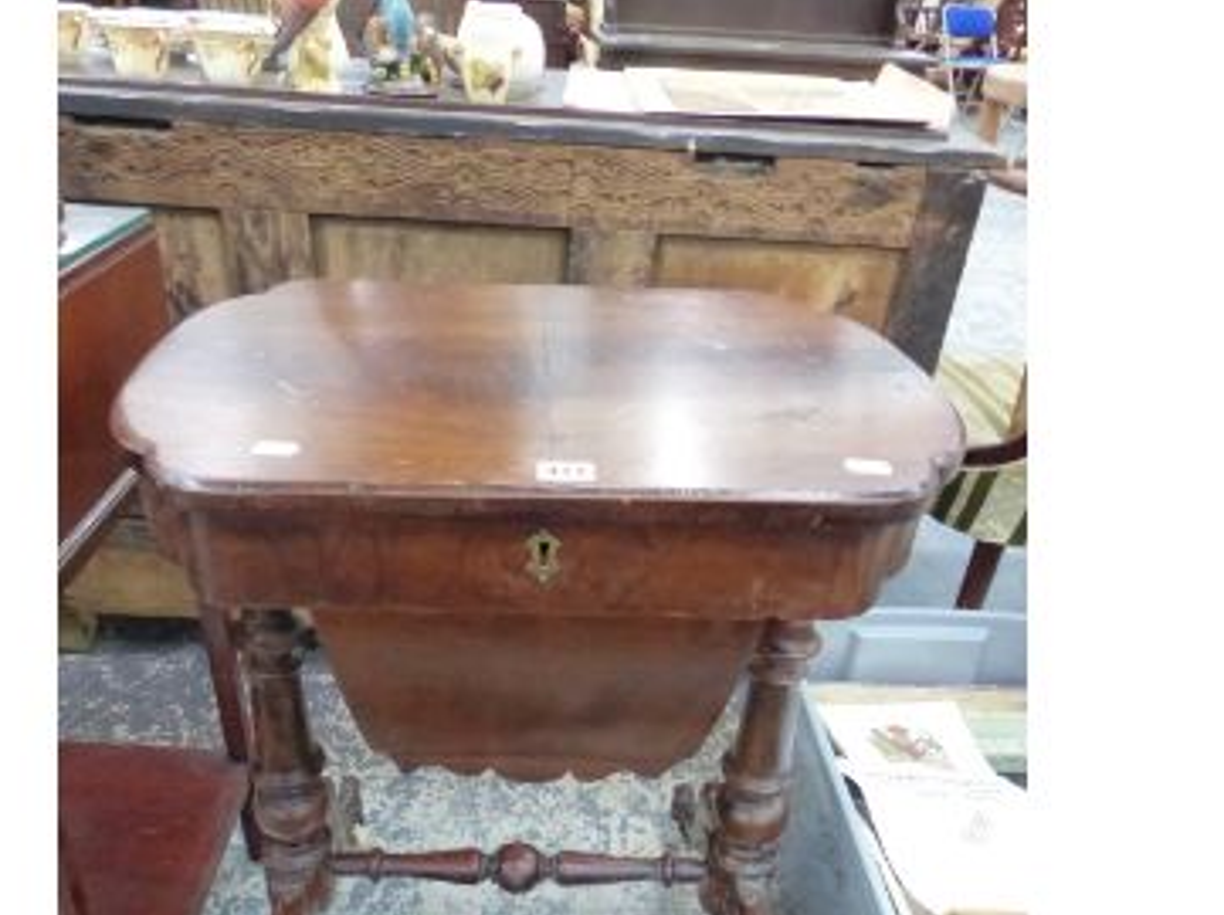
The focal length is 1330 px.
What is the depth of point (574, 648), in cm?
114.9
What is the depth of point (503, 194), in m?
1.527
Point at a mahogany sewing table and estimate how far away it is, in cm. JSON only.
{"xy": [527, 574], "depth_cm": 90.6}
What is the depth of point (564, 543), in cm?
89.5
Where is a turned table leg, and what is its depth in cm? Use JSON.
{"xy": [289, 879], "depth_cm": 116.4}
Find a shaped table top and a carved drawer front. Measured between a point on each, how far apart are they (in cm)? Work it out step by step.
Shaped table top: pixel (534, 398), depth ≈ 99.0 cm
Carved drawer front: pixel (544, 560), depth ≈ 90.0 cm
Gap across the image ≈ 12.7 cm
Depth gap = 99.0 − 90.0 = 9.0 cm
Straight-line distance = √(gap across the image² + depth gap²) = √(12.7² + 9.0²) = 15.6 cm
